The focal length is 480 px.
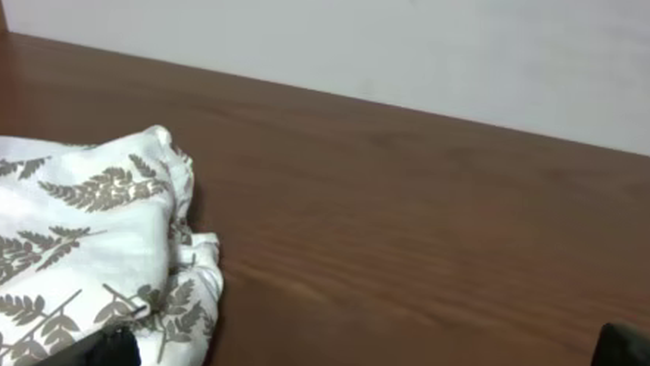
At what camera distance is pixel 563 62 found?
0.532m

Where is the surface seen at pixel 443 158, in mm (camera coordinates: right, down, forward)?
(128, -27, 505)

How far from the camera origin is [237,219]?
381mm

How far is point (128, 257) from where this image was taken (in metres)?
0.250

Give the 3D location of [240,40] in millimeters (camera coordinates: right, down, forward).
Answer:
(-104, -178, 602)

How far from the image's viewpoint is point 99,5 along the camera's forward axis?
0.618 metres

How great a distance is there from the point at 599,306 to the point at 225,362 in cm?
27.3

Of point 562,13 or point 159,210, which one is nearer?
point 159,210

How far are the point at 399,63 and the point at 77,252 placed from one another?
0.428 m

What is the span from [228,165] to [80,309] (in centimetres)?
23.9

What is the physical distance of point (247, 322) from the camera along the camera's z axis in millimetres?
300

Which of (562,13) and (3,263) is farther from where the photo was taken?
(562,13)

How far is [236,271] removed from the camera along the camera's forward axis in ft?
1.099

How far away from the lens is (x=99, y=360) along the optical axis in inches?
3.48

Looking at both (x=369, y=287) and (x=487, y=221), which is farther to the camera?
(x=487, y=221)

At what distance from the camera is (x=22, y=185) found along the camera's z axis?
0.985 feet

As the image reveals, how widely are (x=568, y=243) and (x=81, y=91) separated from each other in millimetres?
517
